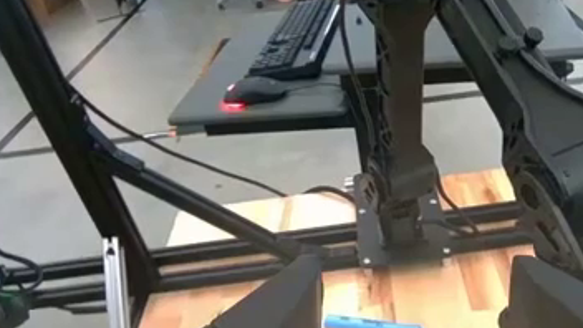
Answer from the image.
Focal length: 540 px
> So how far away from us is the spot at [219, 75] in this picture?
120.3 cm
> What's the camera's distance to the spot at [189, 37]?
444.6 cm
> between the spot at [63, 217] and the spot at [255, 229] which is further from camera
The spot at [63, 217]
